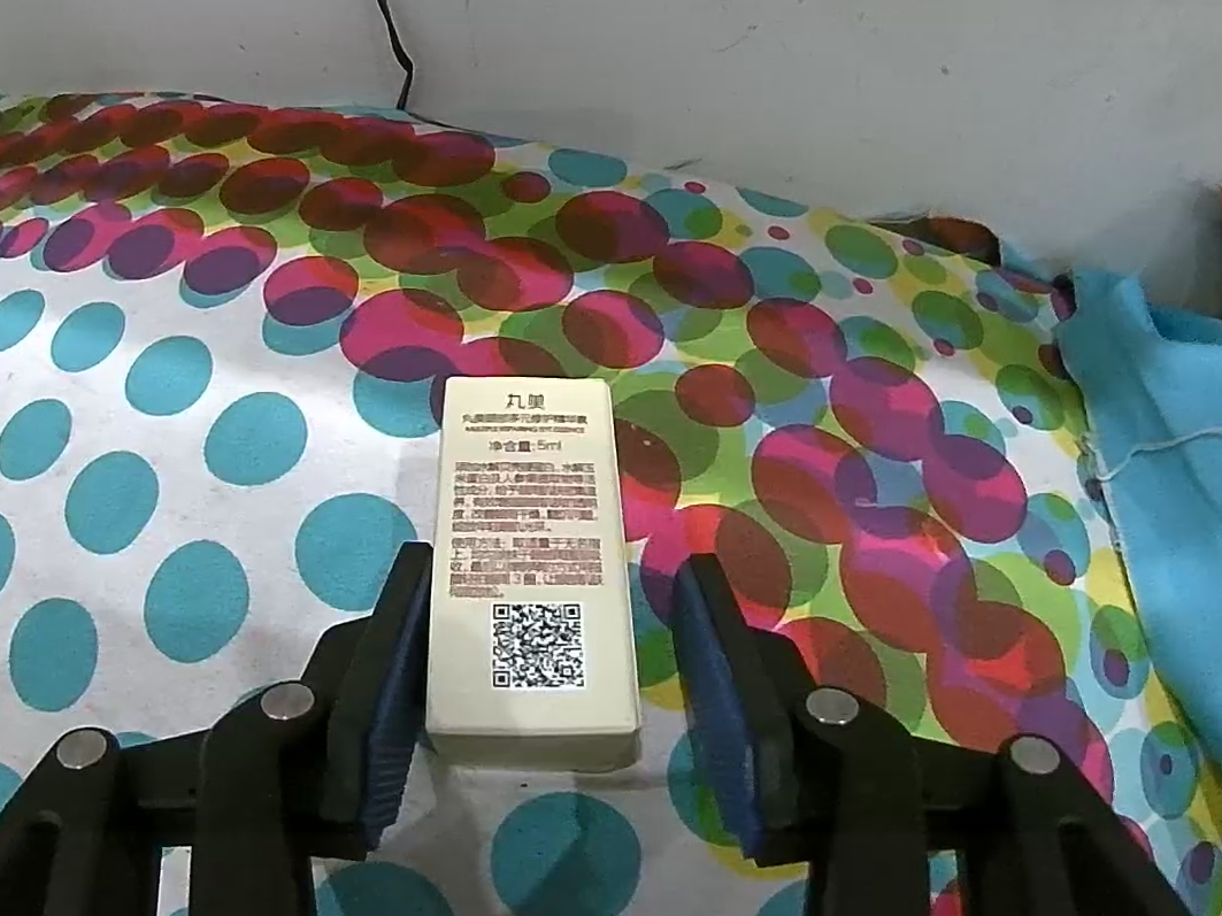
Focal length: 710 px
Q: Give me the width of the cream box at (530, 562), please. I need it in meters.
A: 0.029 m.
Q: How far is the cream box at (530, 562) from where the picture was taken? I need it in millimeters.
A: 104 mm.
